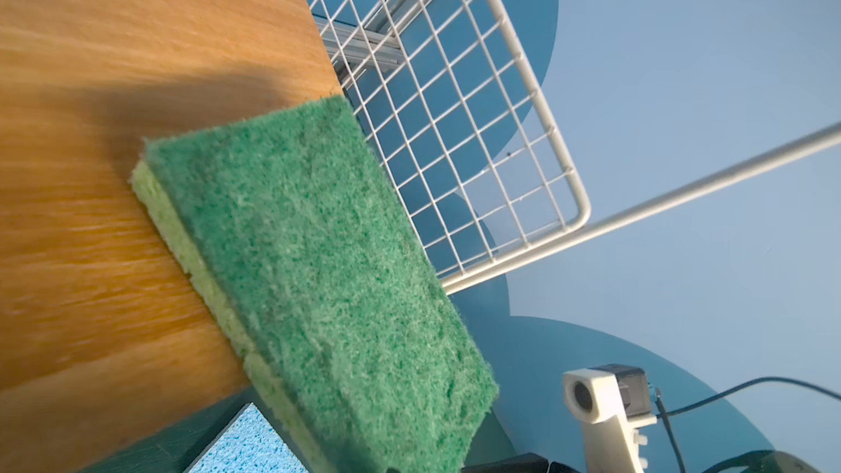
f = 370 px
Q: Do we move right or left to line up with the wooden plank at column 16, row 194?
A: Left, that's it.
Q: Along the tool's pointing axis, how far past the tip is the wooden plank at column 16, row 194?
A: Around 1.7 centimeters to go.
Q: In the wrist image, what vertical offset does the wooden plank at column 16, row 194 have from the end effector's pointing axis?
A: You need 6.4 centimeters up.
